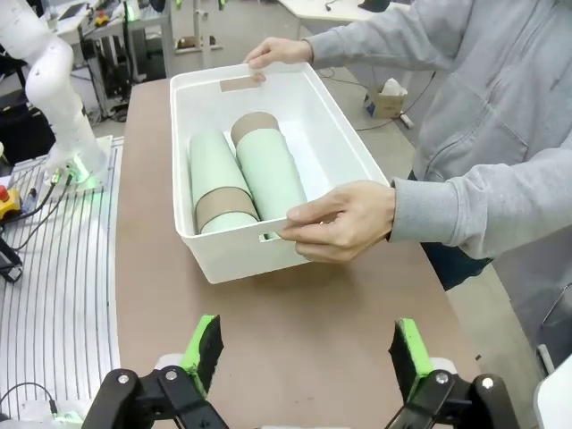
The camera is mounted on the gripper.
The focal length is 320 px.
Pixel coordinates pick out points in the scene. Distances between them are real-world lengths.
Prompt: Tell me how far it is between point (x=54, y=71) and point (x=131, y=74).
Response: 193.7 cm

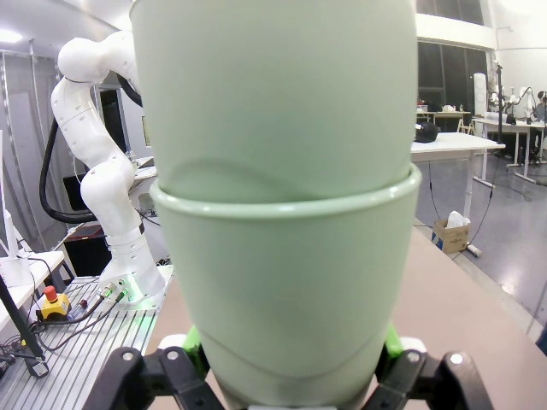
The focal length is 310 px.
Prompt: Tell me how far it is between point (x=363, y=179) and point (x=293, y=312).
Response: 3.5 cm

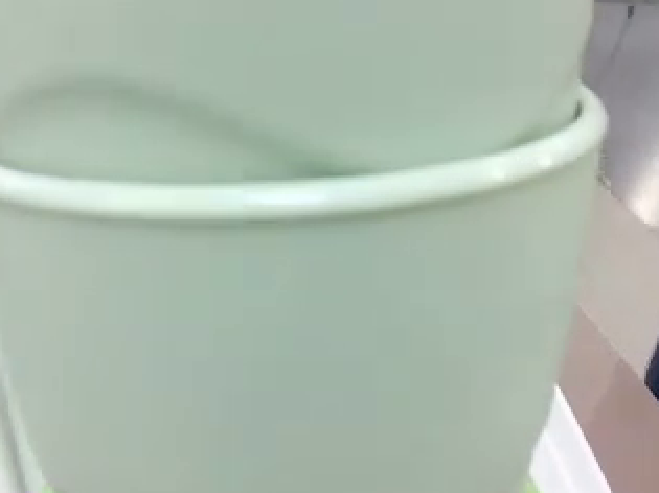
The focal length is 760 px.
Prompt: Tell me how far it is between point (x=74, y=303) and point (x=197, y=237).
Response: 1.6 cm

